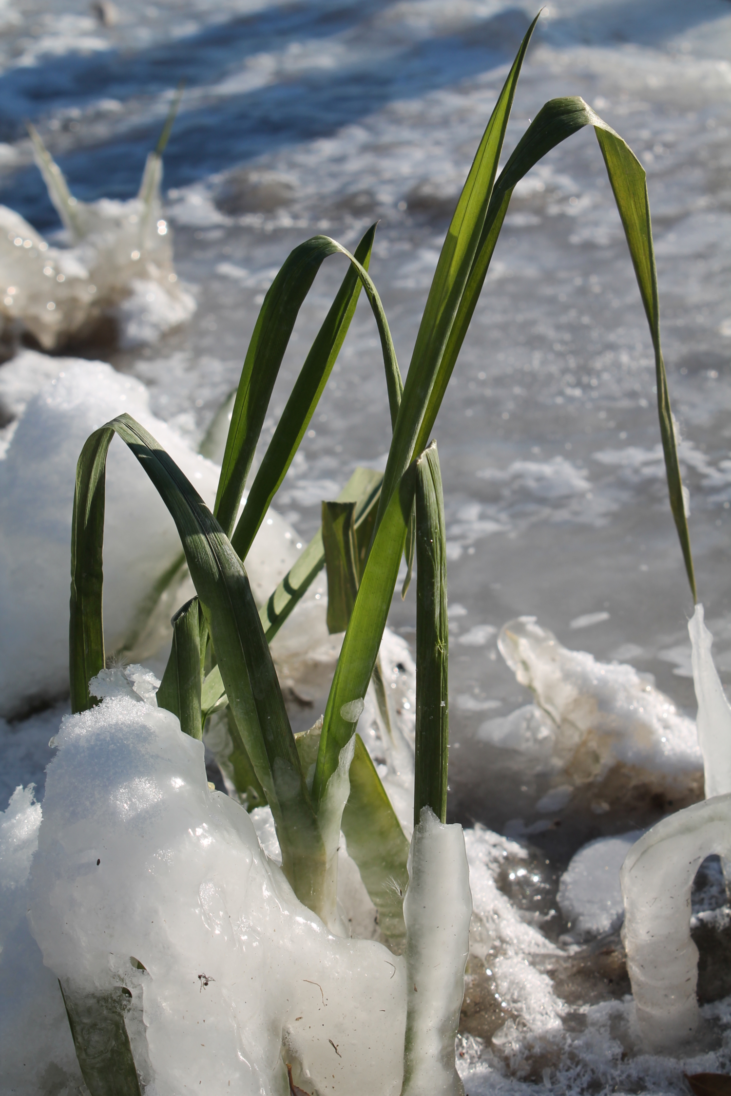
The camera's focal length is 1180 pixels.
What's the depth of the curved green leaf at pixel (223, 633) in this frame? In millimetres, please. About 440 millimetres from the camera.
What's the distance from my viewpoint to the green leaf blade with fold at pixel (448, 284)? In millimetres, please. Approximately 440 millimetres.
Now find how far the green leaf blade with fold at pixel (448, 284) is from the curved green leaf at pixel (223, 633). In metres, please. 0.155 metres
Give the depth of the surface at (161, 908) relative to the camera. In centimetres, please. Roughly 41.2 centimetres from the viewpoint.
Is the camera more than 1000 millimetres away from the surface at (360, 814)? no
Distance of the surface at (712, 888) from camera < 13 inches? no
